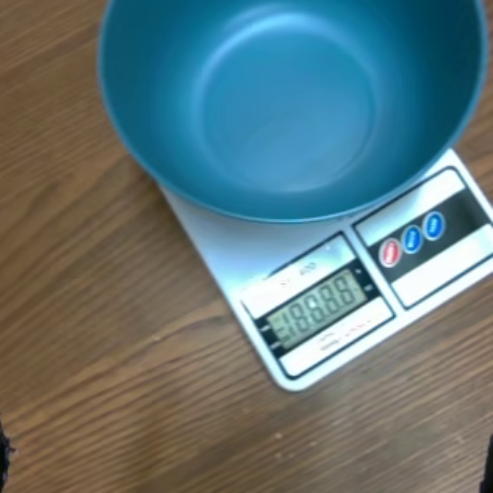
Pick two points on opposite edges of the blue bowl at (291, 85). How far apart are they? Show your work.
Physical size ≈ 15.5 cm
Edge pixels: (105, 100), (476, 100)
Size in the image = 476 - 105 = 371 px
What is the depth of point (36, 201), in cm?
32.1
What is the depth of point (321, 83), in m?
0.280
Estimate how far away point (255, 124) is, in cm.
27.9
